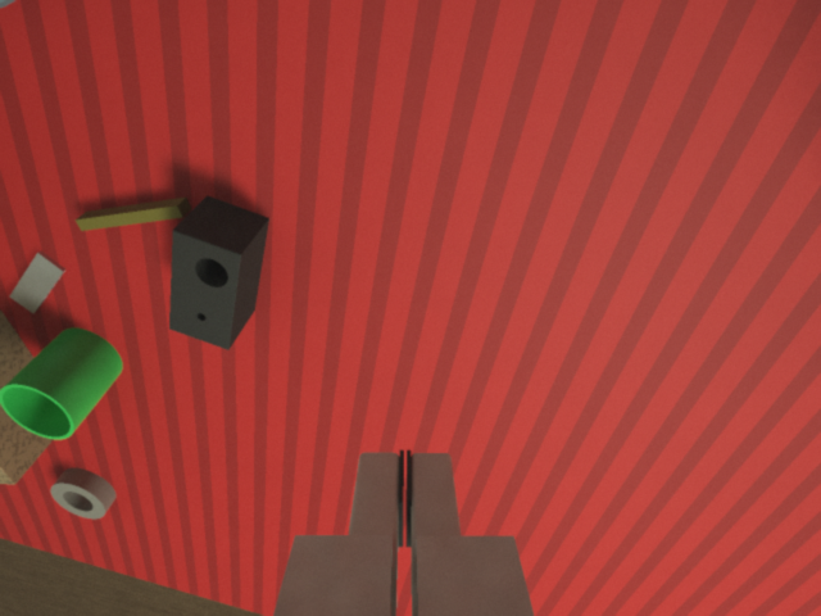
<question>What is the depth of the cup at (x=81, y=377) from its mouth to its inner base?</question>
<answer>63 mm.</answer>
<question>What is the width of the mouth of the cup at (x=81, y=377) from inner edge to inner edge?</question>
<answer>52 mm.</answer>
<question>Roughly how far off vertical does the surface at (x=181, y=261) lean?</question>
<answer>90 degrees.</answer>
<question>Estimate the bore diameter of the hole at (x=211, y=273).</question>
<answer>21 mm.</answer>
